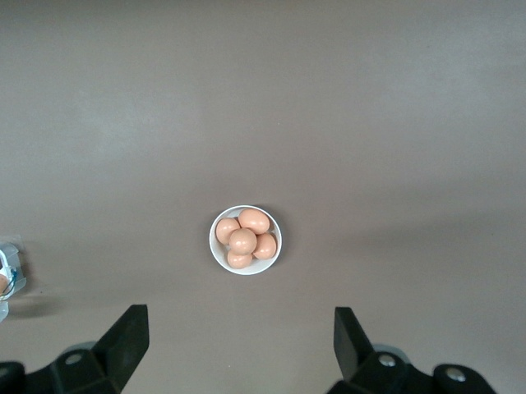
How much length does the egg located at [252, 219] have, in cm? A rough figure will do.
5 centimetres, roughly.
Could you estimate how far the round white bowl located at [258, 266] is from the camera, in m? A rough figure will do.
It's 0.53 metres away.
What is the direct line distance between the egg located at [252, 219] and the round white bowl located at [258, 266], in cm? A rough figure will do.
Straight line: 8 centimetres.
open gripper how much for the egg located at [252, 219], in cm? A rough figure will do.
3 centimetres
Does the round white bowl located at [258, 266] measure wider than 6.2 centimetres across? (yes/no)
yes
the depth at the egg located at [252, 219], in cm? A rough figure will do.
Somewhere near 52 centimetres.
